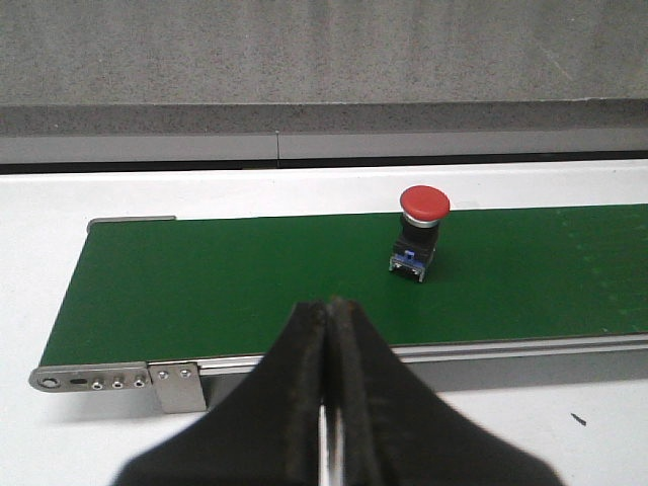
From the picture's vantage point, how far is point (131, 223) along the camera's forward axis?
1.499ft

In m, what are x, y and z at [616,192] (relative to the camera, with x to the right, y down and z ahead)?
(0.360, -0.034, 0.620)

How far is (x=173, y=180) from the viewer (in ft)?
2.01

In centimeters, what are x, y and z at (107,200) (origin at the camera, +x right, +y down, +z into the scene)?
(-25.2, -2.3, 58.0)

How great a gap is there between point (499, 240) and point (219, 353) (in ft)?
0.87

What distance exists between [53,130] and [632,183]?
70.7cm

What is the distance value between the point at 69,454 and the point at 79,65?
1.490 ft

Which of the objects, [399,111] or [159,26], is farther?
[159,26]

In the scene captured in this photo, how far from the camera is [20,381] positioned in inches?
16.20

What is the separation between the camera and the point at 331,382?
4.11 inches

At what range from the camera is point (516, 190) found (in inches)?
24.30

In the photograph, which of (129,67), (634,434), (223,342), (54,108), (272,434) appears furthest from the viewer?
(129,67)

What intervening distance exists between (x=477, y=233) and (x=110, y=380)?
32.7 centimetres

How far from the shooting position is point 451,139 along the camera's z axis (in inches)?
24.91

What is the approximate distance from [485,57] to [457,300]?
409mm

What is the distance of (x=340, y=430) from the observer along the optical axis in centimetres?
8.9

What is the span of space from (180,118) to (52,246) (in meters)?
0.19

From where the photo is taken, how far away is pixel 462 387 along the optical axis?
16.68 inches

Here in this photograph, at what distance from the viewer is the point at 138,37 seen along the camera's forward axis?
2.226ft

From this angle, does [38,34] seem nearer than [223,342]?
No

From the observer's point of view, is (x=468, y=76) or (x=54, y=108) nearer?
(x=54, y=108)

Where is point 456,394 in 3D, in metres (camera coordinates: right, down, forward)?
(0.110, 0.146, 0.419)

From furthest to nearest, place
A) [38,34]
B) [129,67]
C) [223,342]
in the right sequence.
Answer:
[38,34], [129,67], [223,342]
